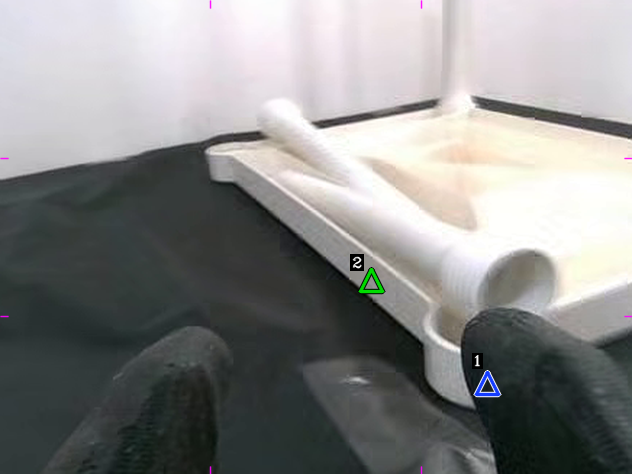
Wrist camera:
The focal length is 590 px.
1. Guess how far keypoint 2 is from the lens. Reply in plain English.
That's 34.8 centimeters.
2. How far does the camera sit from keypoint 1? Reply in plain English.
Its depth is about 8.7 centimeters.
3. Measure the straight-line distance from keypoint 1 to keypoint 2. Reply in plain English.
I get 26.1 centimeters.
